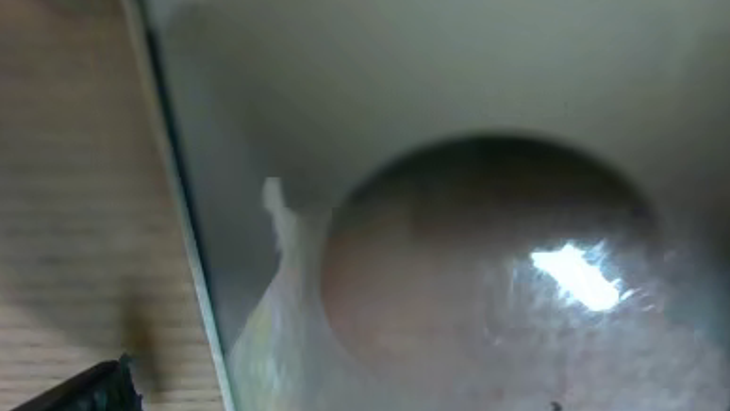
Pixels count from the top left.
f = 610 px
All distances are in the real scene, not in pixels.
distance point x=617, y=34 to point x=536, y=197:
0.9 inches.
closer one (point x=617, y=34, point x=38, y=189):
Point x=617, y=34.
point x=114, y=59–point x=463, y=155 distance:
1.7 inches.
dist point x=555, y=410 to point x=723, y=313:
1.3 inches.
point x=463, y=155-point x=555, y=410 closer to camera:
Point x=463, y=155.
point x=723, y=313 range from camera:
3.5 inches.
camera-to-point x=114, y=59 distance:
3.1 inches.
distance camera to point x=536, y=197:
3.2 inches.
